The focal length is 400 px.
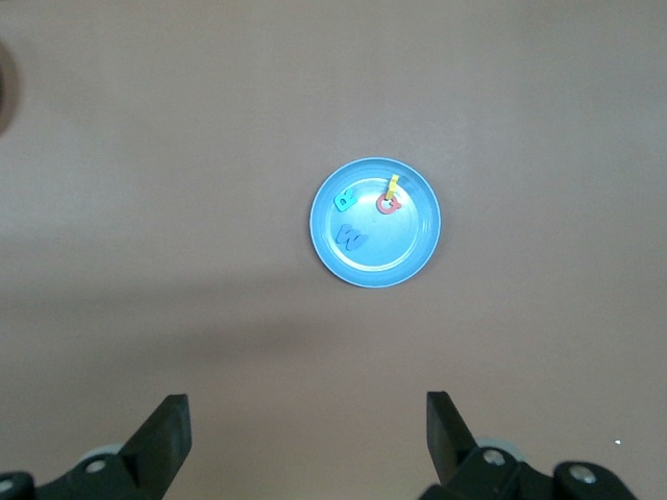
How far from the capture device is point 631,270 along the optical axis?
64.1 cm

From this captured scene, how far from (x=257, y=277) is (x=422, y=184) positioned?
0.965ft

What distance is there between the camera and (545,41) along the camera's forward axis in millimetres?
608

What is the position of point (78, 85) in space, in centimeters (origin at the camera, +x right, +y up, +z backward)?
(-39.5, 25.5, -61.4)

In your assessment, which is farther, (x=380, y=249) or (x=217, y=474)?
(x=217, y=474)

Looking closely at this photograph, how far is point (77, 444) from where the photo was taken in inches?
26.24

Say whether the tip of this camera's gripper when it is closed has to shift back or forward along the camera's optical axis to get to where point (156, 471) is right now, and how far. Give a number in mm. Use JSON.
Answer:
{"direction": "back", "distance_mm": 42}

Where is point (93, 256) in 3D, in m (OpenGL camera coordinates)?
(-0.387, -0.008, -0.638)

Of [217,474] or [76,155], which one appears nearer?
[76,155]

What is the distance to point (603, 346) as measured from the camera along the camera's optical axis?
65.4 cm

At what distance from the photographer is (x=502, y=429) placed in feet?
2.186

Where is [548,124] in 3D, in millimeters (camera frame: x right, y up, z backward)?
(329, 197, -619)

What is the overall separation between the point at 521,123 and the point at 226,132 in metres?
0.456

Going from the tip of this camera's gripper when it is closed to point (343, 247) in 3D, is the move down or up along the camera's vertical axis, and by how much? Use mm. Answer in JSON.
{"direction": "up", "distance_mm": 66}

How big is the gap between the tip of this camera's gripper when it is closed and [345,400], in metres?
0.531

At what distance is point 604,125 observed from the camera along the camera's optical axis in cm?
61.9

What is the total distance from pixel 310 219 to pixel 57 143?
0.410 metres

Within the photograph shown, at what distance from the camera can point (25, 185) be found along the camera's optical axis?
0.628 meters

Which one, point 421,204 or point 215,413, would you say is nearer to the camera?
point 421,204

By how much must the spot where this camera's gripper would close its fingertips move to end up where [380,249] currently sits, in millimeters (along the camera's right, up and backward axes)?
(81, 63, -467)

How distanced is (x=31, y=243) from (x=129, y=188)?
18.3 cm

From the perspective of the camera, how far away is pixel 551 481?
100 mm

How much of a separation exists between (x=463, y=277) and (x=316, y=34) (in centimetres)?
43.8

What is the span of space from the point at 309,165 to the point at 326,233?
11.0 cm

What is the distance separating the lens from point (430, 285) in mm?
644
